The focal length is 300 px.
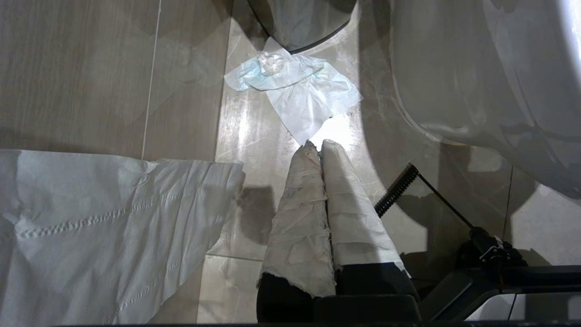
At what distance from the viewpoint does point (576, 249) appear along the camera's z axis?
2.016 ft

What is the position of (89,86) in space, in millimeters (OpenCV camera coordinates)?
(-170, -71, 245)

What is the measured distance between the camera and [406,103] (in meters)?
0.595

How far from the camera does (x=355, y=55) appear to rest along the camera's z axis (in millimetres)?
610

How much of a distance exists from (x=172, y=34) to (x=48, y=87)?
0.645 feet

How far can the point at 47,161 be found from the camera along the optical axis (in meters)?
0.085

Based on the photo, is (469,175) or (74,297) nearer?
(74,297)

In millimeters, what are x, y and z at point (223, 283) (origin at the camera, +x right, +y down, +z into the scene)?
(-142, 241, 621)

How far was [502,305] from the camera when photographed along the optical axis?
35.0 centimetres

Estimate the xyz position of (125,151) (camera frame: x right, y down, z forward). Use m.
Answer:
(-0.175, -0.020, 0.308)

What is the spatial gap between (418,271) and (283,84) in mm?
481

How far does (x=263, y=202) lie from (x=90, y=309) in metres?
0.486

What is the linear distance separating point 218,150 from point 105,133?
330mm

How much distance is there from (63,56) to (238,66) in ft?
1.351

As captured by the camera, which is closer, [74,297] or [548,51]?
[74,297]

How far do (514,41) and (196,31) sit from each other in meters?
0.395

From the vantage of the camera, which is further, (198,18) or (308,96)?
(308,96)

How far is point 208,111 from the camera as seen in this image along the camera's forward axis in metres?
0.534

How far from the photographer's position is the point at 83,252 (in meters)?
0.106

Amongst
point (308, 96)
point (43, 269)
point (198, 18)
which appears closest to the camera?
point (43, 269)

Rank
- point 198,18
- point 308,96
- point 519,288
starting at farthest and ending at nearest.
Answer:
point 308,96, point 198,18, point 519,288

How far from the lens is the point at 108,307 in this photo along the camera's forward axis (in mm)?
130

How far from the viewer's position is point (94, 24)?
239mm
